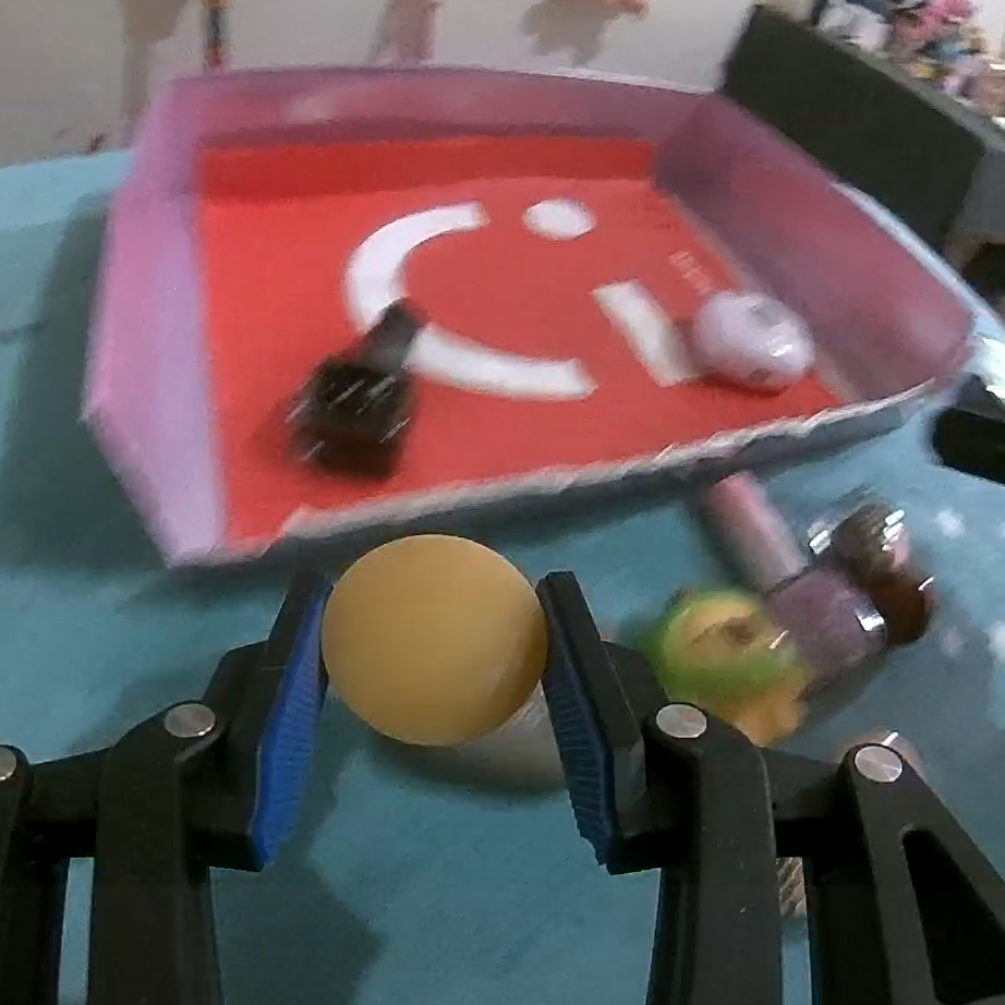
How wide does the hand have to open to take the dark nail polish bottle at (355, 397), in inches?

1.3

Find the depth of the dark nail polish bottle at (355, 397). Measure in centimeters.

19.6

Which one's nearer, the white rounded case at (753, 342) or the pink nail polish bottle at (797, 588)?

pink nail polish bottle

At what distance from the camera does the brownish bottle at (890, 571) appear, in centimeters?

17.8

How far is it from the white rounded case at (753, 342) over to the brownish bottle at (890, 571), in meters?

0.105

